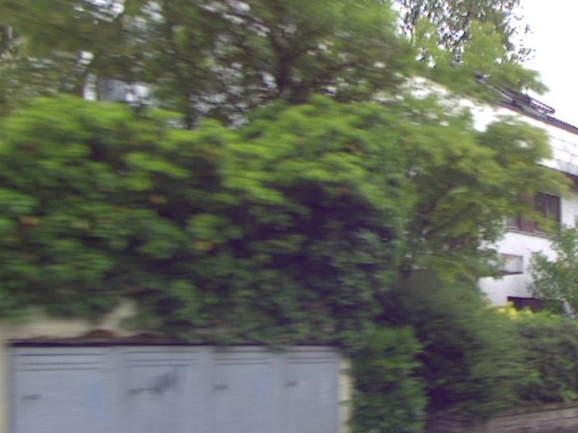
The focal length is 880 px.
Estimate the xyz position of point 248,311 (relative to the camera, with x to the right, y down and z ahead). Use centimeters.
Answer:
(-35, 80, 763)

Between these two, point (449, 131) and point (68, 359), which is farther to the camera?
point (449, 131)

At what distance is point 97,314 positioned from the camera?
22.0 ft

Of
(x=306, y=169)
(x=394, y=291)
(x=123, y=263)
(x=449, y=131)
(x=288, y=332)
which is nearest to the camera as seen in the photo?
(x=123, y=263)

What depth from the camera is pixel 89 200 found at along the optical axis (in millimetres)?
6471

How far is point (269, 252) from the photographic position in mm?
8000

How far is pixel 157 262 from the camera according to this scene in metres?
7.11

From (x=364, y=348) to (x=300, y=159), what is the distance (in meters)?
2.22

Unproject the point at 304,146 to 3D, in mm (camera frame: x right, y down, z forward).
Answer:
(136, -564, 7578)

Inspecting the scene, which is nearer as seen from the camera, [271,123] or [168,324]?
[168,324]

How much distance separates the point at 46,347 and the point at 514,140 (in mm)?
6291

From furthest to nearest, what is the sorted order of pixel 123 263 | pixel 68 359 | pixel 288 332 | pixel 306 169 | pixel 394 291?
pixel 394 291 > pixel 288 332 > pixel 306 169 > pixel 123 263 > pixel 68 359

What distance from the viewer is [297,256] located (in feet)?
26.8

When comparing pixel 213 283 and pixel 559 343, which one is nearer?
pixel 213 283

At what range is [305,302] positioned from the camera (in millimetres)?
8251

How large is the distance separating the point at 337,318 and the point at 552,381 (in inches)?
158

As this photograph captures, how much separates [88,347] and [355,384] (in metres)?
3.03

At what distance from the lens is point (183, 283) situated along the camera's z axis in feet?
22.6

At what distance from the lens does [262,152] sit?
24.0 ft

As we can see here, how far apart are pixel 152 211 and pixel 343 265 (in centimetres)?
214

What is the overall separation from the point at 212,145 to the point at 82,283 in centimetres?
138

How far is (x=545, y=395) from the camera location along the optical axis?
11386 millimetres

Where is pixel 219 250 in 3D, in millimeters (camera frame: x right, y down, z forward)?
(-569, 280, 7298)
